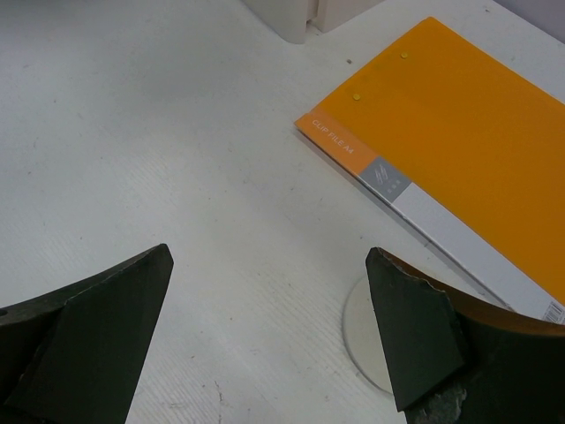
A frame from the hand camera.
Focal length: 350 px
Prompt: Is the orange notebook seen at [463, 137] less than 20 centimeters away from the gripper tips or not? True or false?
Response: false

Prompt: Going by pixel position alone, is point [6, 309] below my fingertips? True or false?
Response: True.

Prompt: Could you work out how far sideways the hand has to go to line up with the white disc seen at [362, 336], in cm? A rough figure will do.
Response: From here, 7 centimeters to the right.

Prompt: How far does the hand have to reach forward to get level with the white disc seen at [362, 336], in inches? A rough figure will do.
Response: Still 1 inch.

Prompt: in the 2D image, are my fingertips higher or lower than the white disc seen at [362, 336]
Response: The fingertips are higher in the 2D image.

